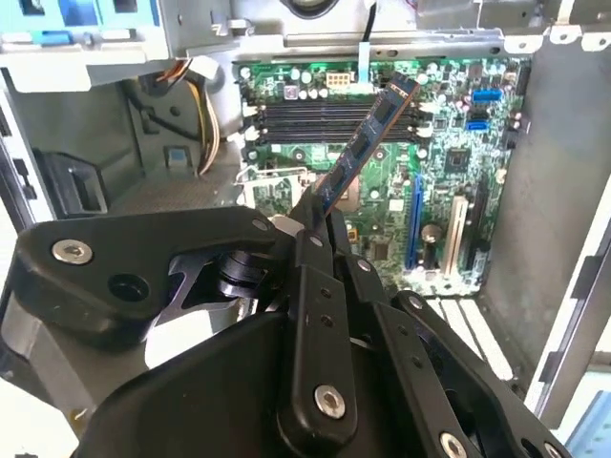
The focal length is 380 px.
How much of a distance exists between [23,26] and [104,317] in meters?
0.183

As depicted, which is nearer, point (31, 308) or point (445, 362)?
point (31, 308)

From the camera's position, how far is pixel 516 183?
34.0cm

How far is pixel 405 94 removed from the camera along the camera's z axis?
0.436 ft

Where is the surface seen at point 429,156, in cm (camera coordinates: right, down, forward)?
(11.5, -6.6, 34.9)

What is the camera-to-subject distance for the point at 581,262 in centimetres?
22.0

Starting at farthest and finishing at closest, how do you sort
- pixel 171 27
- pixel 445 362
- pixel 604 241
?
pixel 604 241, pixel 171 27, pixel 445 362

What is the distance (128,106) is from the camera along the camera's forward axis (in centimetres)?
35.1

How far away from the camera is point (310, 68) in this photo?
31.7cm

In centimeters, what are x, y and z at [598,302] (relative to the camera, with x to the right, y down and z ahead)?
(17.9, 4.6, 22.8)

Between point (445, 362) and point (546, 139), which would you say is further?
point (546, 139)

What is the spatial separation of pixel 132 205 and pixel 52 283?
0.819ft

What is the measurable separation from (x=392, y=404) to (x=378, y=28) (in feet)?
1.046

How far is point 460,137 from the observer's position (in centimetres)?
33.9

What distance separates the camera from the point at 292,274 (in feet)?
0.335

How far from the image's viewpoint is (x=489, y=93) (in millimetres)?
317

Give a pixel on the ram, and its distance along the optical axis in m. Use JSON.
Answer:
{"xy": [368, 142], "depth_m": 0.143}
